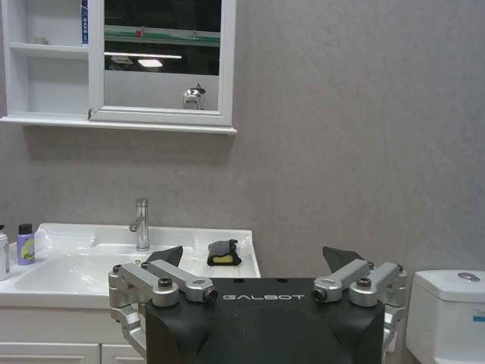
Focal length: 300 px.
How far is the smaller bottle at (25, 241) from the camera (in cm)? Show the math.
Physical size ≈ 12.5 cm
Opposite edges: (25, 224), (25, 265)
Size in pixels = 265 − 224 = 41 px
Depth = focal length × physical size ÷ size in pixels = 300 × 12.5 ÷ 41 = 91.5 cm
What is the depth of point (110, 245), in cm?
109.7
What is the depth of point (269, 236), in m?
1.17
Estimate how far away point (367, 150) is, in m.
1.14
